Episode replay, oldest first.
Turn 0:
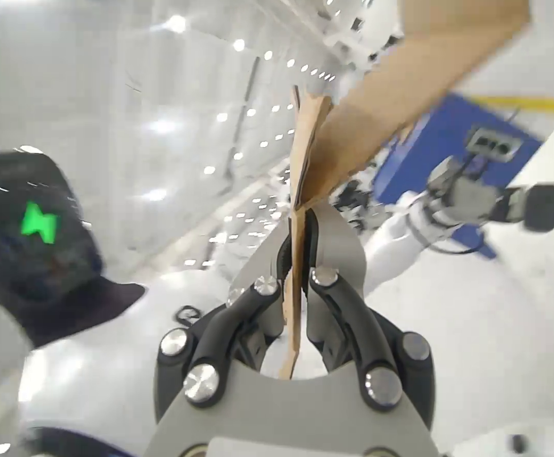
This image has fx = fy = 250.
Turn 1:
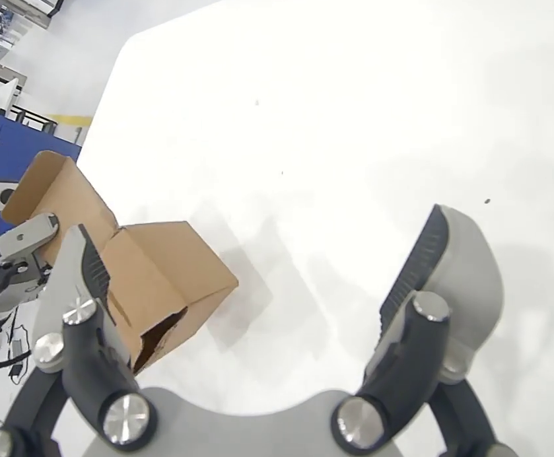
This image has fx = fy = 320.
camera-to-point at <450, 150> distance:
23.8 cm
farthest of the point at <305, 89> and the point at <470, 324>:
the point at <305, 89>
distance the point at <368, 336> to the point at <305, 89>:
24.1 cm
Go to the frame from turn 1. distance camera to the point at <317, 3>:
34.5 cm
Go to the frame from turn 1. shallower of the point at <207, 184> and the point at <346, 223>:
the point at <346, 223>
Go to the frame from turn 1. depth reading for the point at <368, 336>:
24.2 cm
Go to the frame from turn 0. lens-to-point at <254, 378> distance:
6.2 cm
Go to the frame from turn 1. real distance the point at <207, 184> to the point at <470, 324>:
33.7 cm
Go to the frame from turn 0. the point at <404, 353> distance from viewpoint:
6.6 cm
